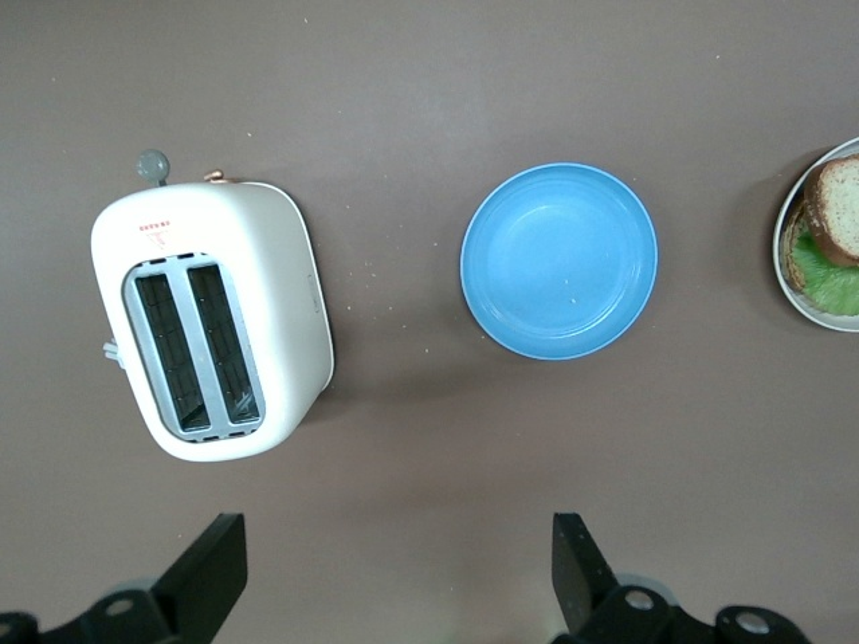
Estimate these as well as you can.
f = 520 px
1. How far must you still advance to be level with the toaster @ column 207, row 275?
26.8 centimetres.
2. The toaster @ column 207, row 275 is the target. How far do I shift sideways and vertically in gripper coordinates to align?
17.6 centimetres to the left; 8.2 centimetres up.
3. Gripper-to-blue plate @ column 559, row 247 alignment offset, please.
13.9 centimetres to the right; 11.2 centimetres up.
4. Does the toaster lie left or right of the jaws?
Left.
